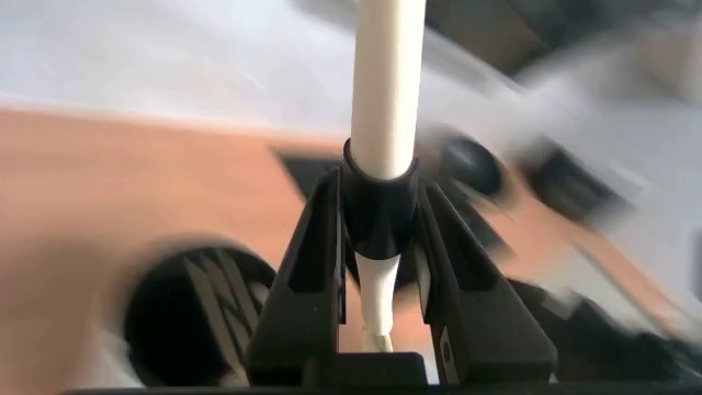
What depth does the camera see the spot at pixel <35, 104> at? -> 0.546 m
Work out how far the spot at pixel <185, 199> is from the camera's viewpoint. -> 0.595 m
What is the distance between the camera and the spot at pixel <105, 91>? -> 0.581 m
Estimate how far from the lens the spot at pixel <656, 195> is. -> 1.058 m
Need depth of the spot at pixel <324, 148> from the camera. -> 0.982 m
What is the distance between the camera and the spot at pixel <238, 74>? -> 0.674 m
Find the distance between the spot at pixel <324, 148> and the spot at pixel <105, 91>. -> 0.522 m
